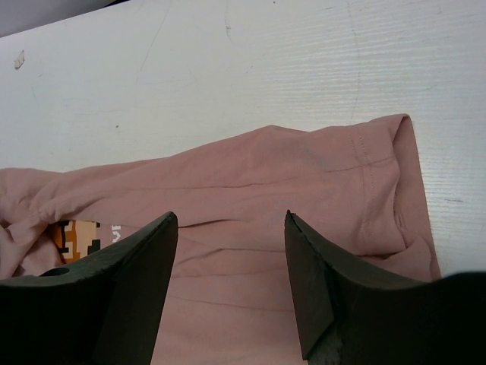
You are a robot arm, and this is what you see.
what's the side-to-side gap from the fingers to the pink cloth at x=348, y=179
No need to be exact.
right 8 cm
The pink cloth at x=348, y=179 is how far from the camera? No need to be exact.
22 cm
